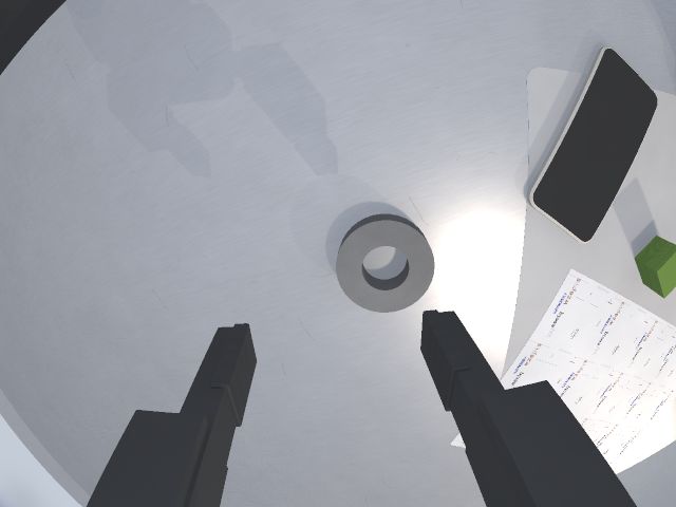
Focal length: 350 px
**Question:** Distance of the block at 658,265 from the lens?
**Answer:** Roughly 19.9 centimeters.

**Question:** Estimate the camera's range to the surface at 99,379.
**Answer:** 33.3 centimeters.

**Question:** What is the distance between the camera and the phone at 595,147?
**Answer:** 19.8 centimeters.

